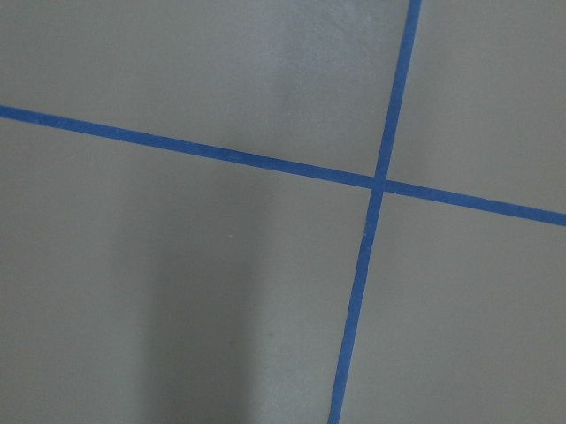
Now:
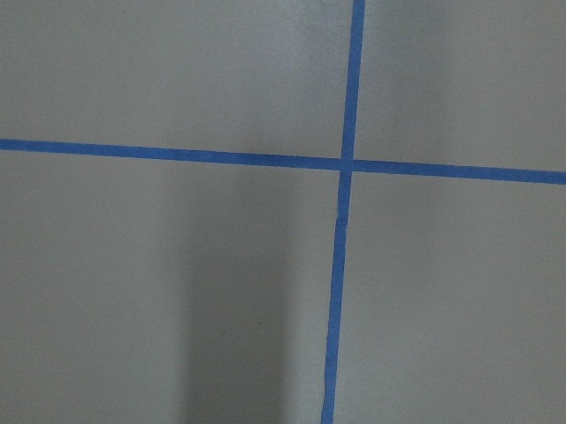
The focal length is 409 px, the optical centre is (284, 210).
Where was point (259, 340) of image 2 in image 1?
[270, 352]
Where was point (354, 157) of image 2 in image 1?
[387, 178]
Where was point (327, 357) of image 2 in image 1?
[337, 375]
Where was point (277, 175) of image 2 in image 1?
[307, 186]
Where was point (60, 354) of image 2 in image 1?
[54, 347]
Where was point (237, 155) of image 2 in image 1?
[269, 161]
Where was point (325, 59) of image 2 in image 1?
[370, 74]
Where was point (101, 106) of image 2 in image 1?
[128, 89]
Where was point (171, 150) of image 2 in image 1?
[199, 146]
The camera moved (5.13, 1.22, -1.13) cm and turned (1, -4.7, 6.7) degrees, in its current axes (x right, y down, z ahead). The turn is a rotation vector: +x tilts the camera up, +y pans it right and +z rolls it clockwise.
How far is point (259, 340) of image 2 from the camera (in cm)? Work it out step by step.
Match in image 1: (270, 352)
Lens distortion: small
Without the rotation = (270, 352) rotated by (-1, 4.7, -6.7) degrees = (321, 359)
Disparity in x = 321 - 259 = 62 px
Pixels from centre = 321 - 284 = 37 px
Depth = (focal length × move right - pixels from centre × move ahead) / disparity = (409 × 5.13 - 37 × (-1.13)) / 62 = (2098.17 - (-41.81)) / 62 = 2139.98 / 62 = 34.5 cm
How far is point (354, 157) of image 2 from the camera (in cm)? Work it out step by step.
Match in image 1: (387, 178)
Lens distortion: small
Without the rotation = (387, 178) rotated by (-1, 4.7, -6.7) degrees = (419, 170)
Disparity in x = 419 - 354 = 65 px
Pixels from centre = 419 - 284 = 135 px
Depth = (focal length × move right - pixels from centre × move ahead) / disparity = (409 × 5.13 - 135 × (-1.13)) / 65 = (2098.17 - (-152.55)) / 65 = 2250.72 / 65 = 34.6 cm
